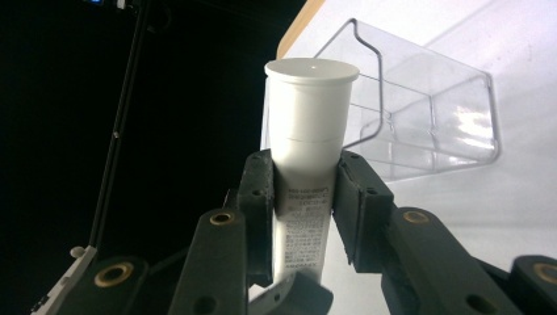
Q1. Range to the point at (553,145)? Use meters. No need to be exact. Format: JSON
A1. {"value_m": 0.14}

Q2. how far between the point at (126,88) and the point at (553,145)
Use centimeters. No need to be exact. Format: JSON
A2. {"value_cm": 130}

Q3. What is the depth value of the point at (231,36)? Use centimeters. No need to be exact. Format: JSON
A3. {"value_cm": 136}

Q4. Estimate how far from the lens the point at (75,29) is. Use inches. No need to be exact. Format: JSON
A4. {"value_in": 44}

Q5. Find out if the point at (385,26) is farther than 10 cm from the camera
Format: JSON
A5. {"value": true}

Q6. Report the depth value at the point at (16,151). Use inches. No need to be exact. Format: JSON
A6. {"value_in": 41}

